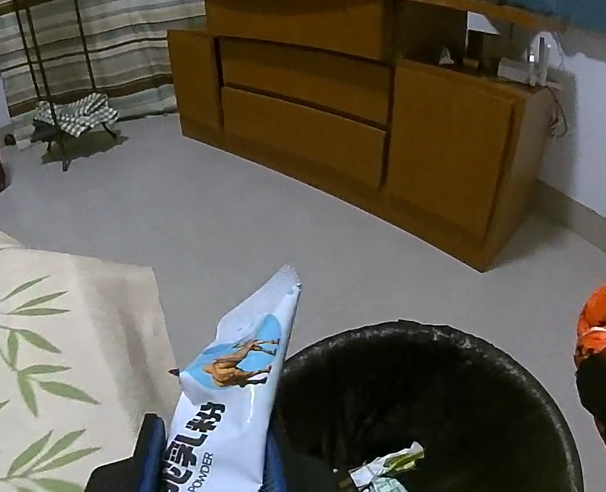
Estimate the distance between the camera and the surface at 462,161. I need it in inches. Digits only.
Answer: 41.9
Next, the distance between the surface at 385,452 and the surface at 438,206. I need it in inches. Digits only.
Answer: 35.5
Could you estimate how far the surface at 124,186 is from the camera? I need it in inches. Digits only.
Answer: 60.7
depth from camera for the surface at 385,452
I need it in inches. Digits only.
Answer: 15.0
